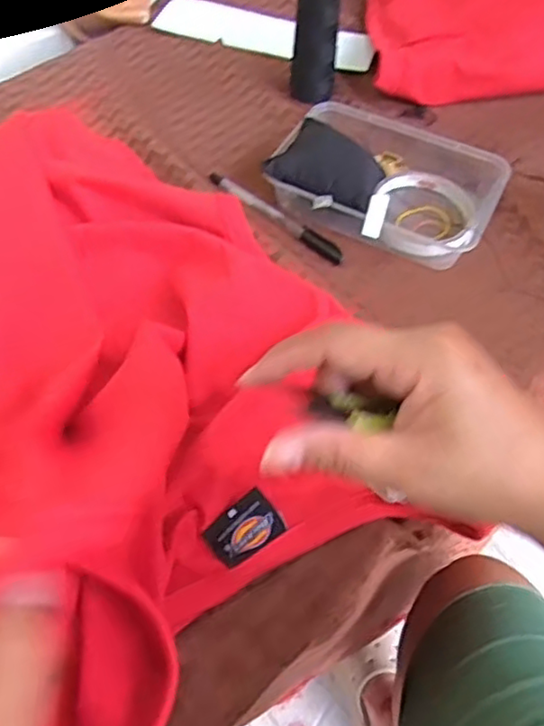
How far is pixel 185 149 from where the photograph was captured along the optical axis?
55.3 cm

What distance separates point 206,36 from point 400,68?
216mm

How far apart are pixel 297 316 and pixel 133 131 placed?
268mm

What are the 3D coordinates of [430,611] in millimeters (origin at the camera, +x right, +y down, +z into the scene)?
(134, 209, 549)

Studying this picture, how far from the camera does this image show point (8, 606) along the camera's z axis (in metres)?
0.201

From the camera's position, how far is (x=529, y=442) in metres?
0.240

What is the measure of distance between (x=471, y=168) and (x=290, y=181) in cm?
16.6

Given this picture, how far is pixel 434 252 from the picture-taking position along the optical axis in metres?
0.473

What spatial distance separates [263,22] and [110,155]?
26.8 cm

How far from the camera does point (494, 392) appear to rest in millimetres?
240

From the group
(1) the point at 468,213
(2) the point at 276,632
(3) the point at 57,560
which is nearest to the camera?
(3) the point at 57,560

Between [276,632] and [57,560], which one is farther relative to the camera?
[276,632]

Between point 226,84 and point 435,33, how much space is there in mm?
208

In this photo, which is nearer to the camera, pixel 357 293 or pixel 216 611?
pixel 216 611

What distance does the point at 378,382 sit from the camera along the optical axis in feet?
0.805

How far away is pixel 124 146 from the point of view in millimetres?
541

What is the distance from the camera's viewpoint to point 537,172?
0.574 metres

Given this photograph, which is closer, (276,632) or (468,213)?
(276,632)

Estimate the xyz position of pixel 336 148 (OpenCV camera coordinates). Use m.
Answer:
(0.051, -0.170, 0.503)

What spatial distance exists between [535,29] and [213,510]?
55.3 centimetres

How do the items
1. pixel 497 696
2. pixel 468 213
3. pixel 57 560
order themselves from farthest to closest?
1. pixel 468 213
2. pixel 497 696
3. pixel 57 560

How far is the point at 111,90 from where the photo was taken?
1.944 feet

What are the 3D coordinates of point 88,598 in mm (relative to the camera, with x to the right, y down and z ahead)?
(-85, 110, 303)
